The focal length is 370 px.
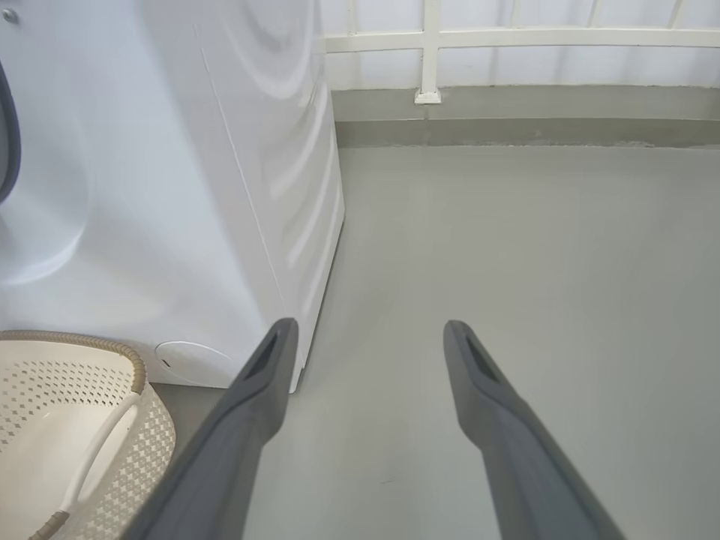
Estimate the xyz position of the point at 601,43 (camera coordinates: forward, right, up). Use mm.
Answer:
(795, 535, 502)

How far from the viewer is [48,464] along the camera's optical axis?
1.392 feet

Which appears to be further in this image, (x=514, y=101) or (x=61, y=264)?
(x=514, y=101)

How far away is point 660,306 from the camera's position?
507 mm

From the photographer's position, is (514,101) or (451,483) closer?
(451,483)

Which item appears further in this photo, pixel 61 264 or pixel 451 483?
pixel 451 483

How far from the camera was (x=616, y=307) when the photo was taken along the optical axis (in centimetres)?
51.3

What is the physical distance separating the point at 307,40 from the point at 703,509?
2.091 feet

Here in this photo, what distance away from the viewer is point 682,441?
14.95 inches

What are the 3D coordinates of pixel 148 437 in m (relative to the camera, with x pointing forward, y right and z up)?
(0.367, -0.213, -0.170)

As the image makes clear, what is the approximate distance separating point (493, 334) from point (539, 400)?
10.3 centimetres

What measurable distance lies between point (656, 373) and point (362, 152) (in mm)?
720

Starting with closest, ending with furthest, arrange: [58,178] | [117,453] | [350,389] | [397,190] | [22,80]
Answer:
[22,80] < [58,178] < [117,453] < [350,389] < [397,190]

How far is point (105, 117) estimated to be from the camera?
218 mm

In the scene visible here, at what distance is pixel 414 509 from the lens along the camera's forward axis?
14.29 inches

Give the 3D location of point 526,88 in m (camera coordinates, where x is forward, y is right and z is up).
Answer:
(0.948, 0.433, 0.471)

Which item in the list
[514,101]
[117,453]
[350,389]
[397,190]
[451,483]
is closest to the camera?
[117,453]

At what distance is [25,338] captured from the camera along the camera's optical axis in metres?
0.414

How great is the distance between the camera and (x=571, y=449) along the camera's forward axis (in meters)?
0.385

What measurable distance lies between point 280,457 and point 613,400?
38.6cm

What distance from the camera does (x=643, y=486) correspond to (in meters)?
0.353

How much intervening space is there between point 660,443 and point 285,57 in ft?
1.830

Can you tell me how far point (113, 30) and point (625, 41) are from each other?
1.008 m
